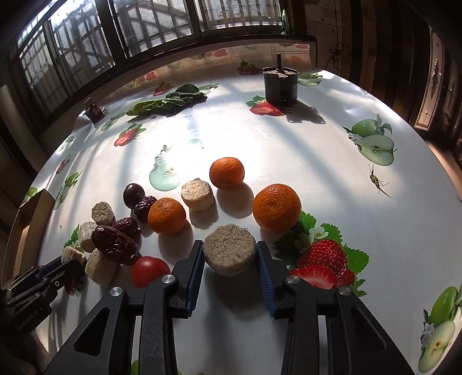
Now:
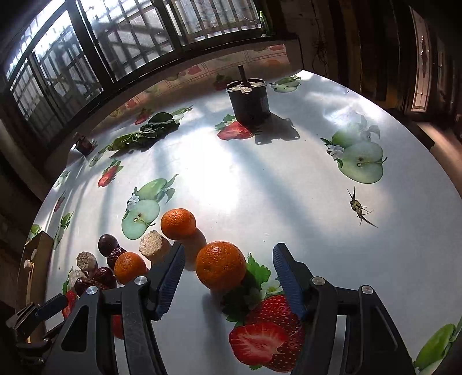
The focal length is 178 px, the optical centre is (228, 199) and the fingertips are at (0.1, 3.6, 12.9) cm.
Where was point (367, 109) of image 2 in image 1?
[382, 110]
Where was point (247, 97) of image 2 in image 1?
[281, 82]
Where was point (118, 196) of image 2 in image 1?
[141, 154]
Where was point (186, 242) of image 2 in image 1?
[231, 192]
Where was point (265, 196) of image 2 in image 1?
[302, 162]
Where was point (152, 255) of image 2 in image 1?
[198, 200]
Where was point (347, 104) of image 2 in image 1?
[365, 104]
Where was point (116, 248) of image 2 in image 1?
[147, 197]
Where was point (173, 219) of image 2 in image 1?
[228, 164]
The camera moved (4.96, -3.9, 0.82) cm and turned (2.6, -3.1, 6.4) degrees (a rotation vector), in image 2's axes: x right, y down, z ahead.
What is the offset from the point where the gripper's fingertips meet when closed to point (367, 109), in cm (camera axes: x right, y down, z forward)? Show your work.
In image 1: (382, 110)
Lens distortion: too large to triangulate
Estimated depth ≈ 15.2 cm
Right of the camera ≈ 17.9 cm
Down from the camera ≈ -11.6 cm
Offset = (right, down, depth) - fingertips = (17.9, -11.6, 15.2) - (0.1, 3.6, 12.9) = (17.8, -15.2, 2.3) cm
Between the fingers? no
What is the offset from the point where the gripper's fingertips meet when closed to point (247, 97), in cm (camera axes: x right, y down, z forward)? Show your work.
In image 1: (281, 82)
Lens distortion: too large to triangulate
Estimated depth ≈ 21.9 cm
Right of the camera ≈ 2.7 cm
Down from the camera ≈ -14.3 cm
Offset = (right, down, depth) - fingertips = (2.7, -14.3, 21.9) - (0.1, 3.6, 12.9) = (2.6, -17.9, 9.0) cm
Between the fingers? no
